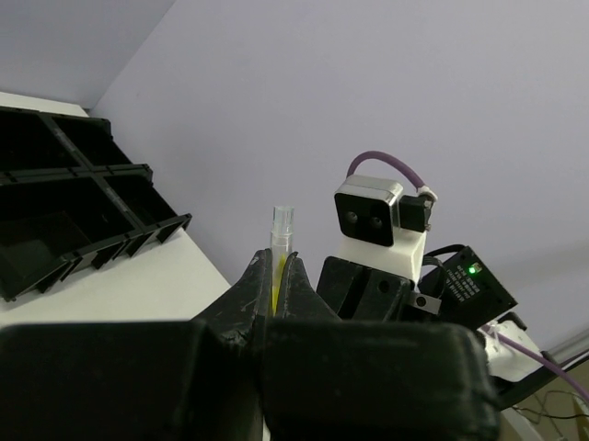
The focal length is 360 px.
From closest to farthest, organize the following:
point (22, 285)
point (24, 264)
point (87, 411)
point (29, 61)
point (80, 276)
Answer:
point (87, 411), point (22, 285), point (24, 264), point (80, 276), point (29, 61)

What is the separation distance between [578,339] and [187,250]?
0.742 metres

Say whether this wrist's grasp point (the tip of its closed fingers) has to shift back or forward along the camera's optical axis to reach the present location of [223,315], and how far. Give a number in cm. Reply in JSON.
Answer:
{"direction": "back", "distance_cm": 6.6}

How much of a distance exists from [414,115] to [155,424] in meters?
0.700

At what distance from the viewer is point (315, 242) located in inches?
29.35

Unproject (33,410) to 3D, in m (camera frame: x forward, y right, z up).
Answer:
(0.029, -0.021, -0.015)

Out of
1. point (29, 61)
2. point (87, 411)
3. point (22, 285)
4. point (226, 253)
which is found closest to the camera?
point (87, 411)

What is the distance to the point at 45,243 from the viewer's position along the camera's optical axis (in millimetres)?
477

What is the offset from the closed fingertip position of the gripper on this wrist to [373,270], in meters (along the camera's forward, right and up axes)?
(0.079, 0.056, -0.013)

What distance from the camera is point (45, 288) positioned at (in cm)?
42.3

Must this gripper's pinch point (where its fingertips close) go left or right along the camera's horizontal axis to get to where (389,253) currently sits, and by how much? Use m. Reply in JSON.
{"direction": "right", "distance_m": 0.069}

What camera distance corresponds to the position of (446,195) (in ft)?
2.194

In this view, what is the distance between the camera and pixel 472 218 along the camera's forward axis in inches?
26.16

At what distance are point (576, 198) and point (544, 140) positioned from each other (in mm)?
116

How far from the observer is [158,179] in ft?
2.628

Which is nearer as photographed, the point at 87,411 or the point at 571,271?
the point at 87,411

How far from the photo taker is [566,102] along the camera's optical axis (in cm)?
59.4

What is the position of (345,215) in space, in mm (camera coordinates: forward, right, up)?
(247, 35, 6)

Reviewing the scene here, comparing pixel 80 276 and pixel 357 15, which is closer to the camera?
pixel 80 276

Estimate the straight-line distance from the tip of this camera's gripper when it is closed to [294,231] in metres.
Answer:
0.601

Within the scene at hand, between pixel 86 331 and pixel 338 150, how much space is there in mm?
693

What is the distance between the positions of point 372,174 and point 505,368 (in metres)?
0.392

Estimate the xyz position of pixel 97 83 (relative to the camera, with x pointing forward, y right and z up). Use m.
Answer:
(0.755, -0.416, 0.297)

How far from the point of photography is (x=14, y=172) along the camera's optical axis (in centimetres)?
41.6

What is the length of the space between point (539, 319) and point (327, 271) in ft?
2.070

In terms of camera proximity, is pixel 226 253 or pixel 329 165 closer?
pixel 329 165

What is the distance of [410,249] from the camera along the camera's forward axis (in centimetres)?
23.5
